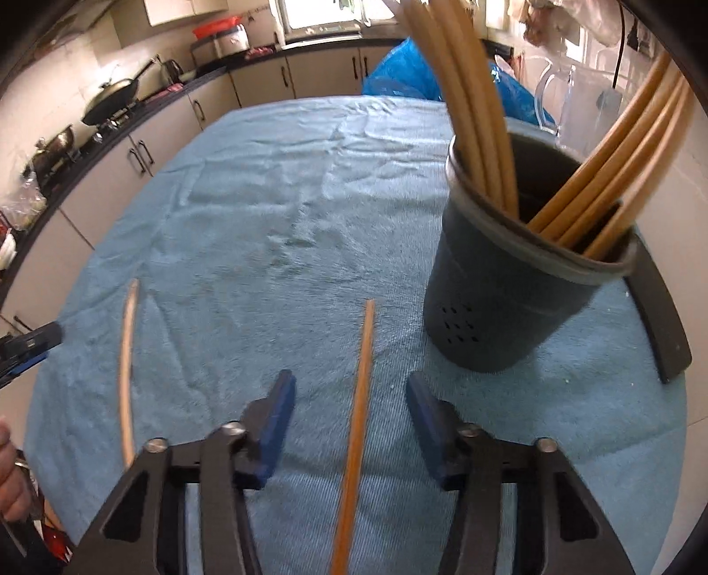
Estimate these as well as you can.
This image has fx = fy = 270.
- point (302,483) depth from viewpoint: 11.3 cm
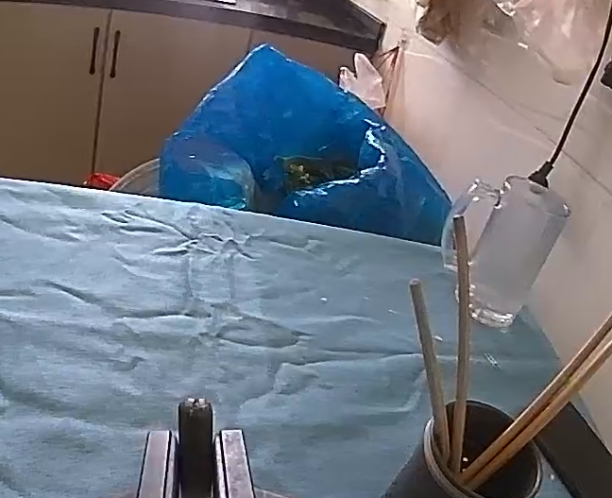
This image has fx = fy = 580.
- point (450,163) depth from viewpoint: 112.5 cm
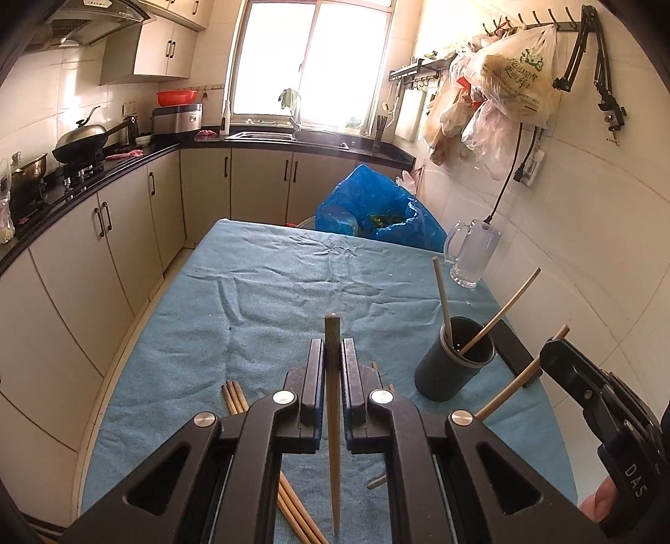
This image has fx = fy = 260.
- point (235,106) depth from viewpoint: 161.5 cm
